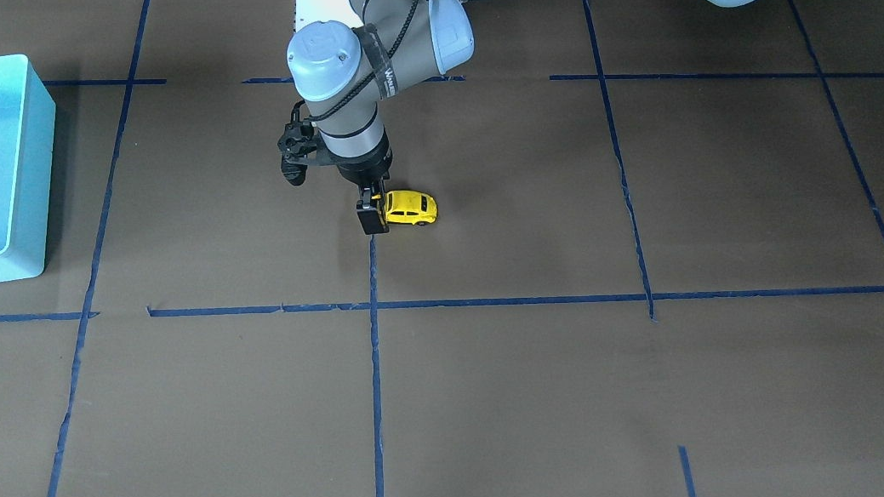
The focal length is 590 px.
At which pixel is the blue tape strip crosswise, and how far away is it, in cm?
(852, 294), 87.5 cm
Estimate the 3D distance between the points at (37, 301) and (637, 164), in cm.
91.9
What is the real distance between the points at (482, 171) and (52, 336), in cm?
65.7
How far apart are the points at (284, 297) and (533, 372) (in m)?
0.361
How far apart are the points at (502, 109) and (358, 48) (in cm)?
42.9
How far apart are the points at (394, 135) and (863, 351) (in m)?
0.759
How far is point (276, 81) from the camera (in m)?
0.983
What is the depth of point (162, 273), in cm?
84.2
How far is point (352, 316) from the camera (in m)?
0.823
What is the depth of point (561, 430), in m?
0.776
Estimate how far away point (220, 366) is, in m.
0.789
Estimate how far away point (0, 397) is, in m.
0.763
